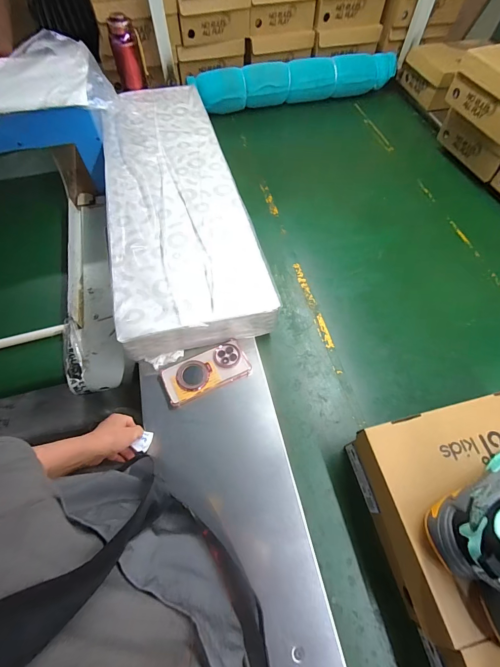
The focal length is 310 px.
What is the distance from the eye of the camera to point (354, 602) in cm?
46.1

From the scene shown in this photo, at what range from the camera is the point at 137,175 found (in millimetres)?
759

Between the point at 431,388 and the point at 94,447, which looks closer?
the point at 94,447

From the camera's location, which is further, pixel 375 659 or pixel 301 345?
pixel 301 345

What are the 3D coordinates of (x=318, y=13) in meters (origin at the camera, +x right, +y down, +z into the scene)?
(0.238, -1.115, 1.081)

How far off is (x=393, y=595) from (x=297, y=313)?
0.512 meters

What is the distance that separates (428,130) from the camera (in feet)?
3.593

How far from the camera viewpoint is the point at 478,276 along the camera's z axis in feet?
2.534

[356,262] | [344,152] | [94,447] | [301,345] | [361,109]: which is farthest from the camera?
[361,109]

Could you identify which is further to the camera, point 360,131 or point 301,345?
point 360,131

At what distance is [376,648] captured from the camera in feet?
1.440

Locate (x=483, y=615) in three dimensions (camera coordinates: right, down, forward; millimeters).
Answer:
(270, 326, 358)

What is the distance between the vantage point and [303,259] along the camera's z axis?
786mm

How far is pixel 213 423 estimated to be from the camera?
0.553m

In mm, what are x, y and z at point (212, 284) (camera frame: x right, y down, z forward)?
(-72, -95, 602)

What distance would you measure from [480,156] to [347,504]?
101.7 centimetres

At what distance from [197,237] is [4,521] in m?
0.601

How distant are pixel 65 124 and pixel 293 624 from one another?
112.5cm

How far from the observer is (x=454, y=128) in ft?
3.068

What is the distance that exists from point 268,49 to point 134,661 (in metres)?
1.546

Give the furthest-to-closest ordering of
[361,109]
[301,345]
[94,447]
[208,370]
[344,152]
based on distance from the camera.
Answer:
[361,109] → [344,152] → [301,345] → [208,370] → [94,447]

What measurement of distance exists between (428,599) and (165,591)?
37.0 cm

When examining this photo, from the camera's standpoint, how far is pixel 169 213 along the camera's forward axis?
69.5 centimetres
